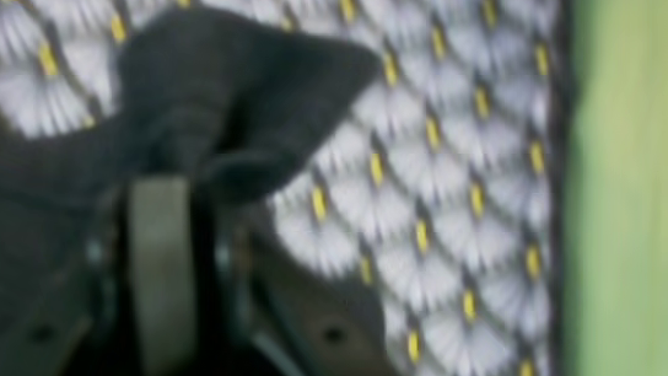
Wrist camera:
Q1. What's farther from the viewpoint: the point at x=666, y=21 or the point at x=361, y=146?
A1. the point at x=666, y=21

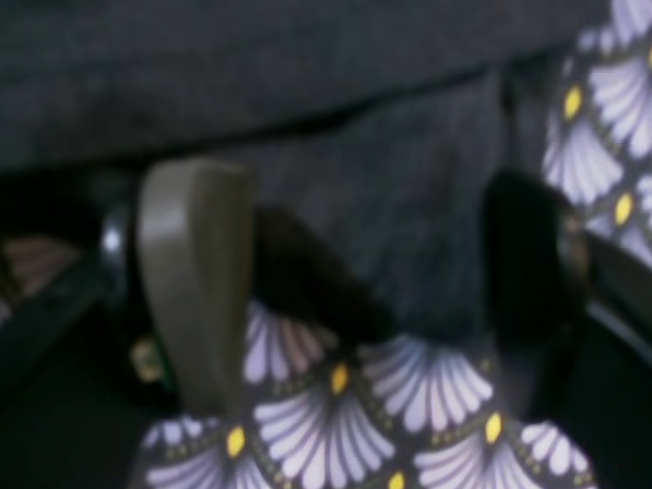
Q2. What's farther from the viewpoint: the point at x=433, y=337 or the point at x=125, y=455?
A2. the point at x=433, y=337

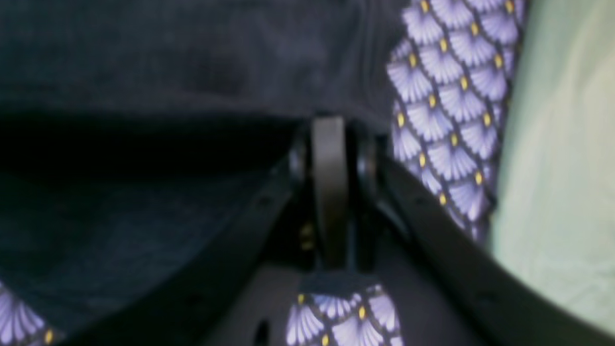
Q3. What's farther from the viewpoint: the point at x=443, y=183 or the point at x=101, y=207?
A3. the point at x=443, y=183

